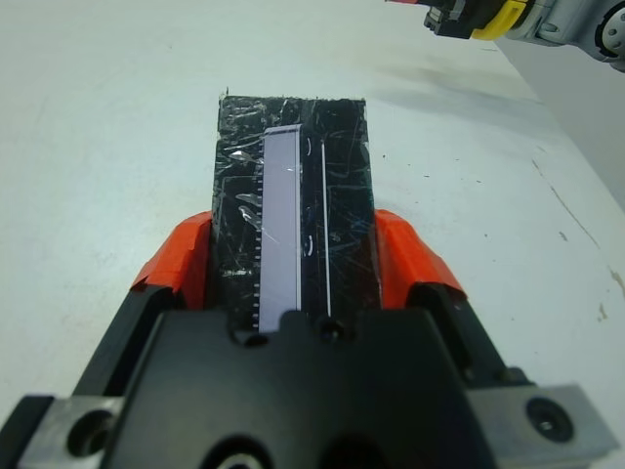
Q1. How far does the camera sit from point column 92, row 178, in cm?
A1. Approx. 17.1 cm

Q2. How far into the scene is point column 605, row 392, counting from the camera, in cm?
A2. Approx. 11.4 cm

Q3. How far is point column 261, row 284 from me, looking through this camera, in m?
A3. Approx. 0.100 m

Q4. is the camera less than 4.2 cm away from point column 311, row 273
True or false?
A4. False

